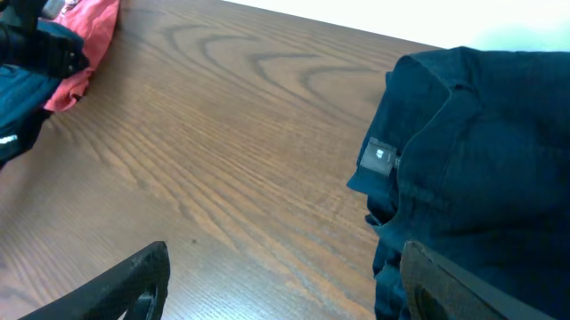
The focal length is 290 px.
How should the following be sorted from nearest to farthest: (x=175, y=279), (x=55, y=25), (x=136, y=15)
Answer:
(x=175, y=279) < (x=55, y=25) < (x=136, y=15)

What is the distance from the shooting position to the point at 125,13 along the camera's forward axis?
0.590m

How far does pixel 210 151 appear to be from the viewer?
1.301ft

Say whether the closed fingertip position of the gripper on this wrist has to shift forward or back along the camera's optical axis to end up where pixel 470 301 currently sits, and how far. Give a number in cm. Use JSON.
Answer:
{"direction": "back", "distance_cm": 3.4}

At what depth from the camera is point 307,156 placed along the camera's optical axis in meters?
0.360

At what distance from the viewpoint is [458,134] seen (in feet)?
0.879

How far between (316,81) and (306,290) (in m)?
0.268

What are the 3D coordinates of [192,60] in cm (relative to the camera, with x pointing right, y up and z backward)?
(-15.0, 16.4, -48.2)

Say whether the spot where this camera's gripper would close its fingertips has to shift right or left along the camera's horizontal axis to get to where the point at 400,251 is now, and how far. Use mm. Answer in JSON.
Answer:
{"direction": "right", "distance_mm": 100}

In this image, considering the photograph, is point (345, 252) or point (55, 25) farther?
point (55, 25)

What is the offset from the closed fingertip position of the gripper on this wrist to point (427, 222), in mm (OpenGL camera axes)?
(120, -18, -144)

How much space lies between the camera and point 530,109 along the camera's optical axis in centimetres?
25.3

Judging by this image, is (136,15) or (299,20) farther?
(136,15)

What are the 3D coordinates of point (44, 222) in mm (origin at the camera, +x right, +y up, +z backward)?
(-342, -92, -411)

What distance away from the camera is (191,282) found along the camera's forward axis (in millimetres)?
327

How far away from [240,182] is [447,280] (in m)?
0.311

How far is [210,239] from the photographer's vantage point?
0.343m

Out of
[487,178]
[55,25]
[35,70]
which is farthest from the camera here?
[55,25]

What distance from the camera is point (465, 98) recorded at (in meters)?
0.259

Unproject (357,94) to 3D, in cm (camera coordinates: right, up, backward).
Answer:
(9.9, 8.5, -38.1)

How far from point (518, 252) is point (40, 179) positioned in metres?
0.606

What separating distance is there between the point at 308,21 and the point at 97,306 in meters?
0.476

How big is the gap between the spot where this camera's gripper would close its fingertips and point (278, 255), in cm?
23.4

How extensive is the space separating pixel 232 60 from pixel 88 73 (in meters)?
0.270

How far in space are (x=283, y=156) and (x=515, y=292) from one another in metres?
0.253

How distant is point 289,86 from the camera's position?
0.412 meters

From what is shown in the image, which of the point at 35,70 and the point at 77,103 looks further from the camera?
the point at 77,103
